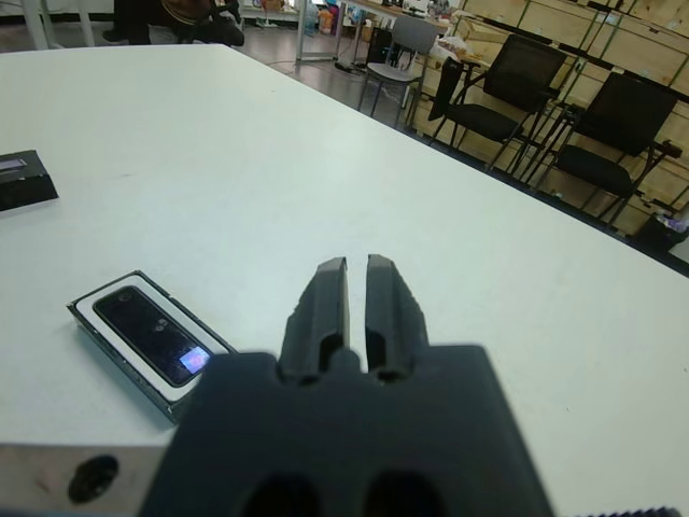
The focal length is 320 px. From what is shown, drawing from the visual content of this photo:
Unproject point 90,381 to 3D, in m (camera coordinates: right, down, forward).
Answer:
(-0.163, 0.065, 0.195)

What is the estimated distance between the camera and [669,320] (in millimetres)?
387

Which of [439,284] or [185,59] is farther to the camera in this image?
[185,59]

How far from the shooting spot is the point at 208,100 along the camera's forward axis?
55.4 cm

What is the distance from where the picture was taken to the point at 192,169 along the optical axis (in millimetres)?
389

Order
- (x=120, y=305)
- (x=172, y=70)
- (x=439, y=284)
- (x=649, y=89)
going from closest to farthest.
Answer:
(x=120, y=305), (x=439, y=284), (x=172, y=70), (x=649, y=89)

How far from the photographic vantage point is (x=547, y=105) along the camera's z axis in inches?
91.24

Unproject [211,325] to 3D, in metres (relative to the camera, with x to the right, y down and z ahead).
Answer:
(-0.109, 0.037, 0.242)

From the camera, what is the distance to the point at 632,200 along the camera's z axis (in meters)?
2.274

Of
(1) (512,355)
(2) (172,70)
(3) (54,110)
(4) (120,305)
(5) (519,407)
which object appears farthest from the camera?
(2) (172,70)

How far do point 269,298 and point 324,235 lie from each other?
112 millimetres

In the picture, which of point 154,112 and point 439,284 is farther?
point 154,112

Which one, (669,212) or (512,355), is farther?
(669,212)

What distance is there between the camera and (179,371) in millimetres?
193

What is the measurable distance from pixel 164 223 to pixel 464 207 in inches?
15.34

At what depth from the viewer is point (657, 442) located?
0.258 metres

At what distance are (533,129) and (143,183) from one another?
2.731 m

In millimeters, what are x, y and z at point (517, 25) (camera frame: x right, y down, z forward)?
(1333, -2066, 2586)

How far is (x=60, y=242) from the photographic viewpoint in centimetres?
26.3

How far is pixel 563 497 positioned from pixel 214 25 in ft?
10.896

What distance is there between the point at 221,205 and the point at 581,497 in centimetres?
40.3

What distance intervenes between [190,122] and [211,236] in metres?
0.278

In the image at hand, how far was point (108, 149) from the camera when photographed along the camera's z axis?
377 millimetres
